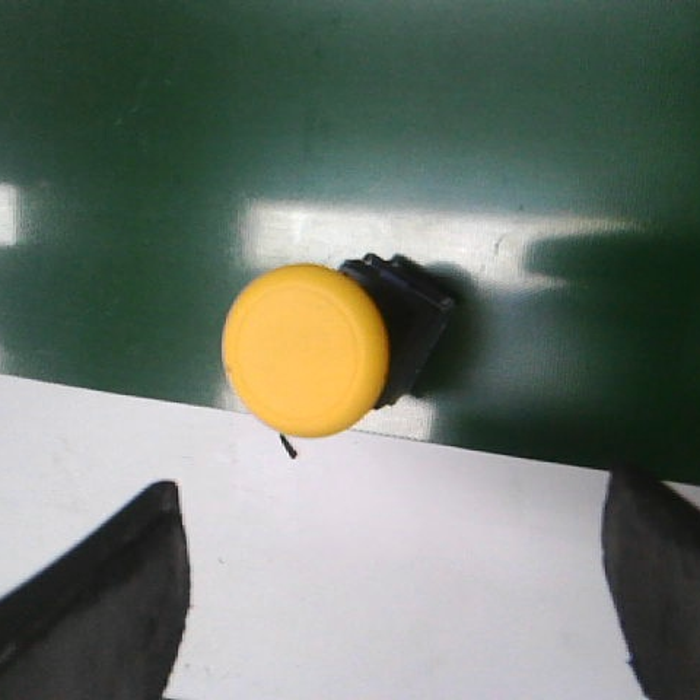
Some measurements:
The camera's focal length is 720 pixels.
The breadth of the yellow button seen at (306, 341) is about 36 mm.
